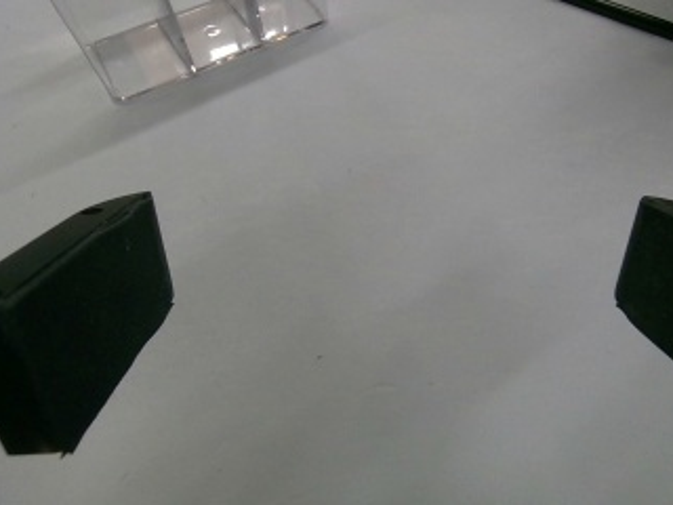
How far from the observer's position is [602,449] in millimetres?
144

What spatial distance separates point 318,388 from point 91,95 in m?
0.197

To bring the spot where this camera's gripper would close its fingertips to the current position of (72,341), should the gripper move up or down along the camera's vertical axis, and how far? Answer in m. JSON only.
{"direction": "down", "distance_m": 0.017}

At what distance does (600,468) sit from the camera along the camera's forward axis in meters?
0.141

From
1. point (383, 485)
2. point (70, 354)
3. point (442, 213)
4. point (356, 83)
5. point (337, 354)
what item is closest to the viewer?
point (70, 354)

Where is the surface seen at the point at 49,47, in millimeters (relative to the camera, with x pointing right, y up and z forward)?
(-161, 116, 268)

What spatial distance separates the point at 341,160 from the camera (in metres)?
0.213

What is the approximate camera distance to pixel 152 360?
6.74 inches

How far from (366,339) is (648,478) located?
102 mm

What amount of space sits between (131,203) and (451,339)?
0.121 metres

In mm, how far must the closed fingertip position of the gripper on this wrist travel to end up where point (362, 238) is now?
84

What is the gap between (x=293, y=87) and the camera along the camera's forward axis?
24.0cm

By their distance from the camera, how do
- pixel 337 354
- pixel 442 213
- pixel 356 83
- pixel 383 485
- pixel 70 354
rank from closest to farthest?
pixel 70 354, pixel 383 485, pixel 337 354, pixel 442 213, pixel 356 83

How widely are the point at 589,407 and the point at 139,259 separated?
149mm

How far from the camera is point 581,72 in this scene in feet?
0.763

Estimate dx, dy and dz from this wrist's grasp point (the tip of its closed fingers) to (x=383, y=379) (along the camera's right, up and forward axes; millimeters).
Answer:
(5, -50, 54)

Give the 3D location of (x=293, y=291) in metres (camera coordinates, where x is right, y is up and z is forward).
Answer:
(-0.017, -0.015, 0.181)

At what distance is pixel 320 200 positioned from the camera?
202 millimetres

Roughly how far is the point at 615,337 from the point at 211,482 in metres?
0.150

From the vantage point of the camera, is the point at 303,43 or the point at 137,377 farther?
the point at 303,43

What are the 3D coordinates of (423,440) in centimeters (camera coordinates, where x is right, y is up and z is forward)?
(2.9, -6.3, 15.0)

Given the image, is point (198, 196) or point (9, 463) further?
point (198, 196)

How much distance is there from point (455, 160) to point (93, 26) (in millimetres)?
174

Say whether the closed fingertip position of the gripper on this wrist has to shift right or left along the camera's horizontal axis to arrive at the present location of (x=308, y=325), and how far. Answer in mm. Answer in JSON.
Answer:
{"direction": "left", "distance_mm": 23}

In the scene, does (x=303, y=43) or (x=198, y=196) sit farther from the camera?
(x=303, y=43)

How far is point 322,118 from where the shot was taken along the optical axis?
0.227 metres

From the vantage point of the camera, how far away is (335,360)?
0.544 ft
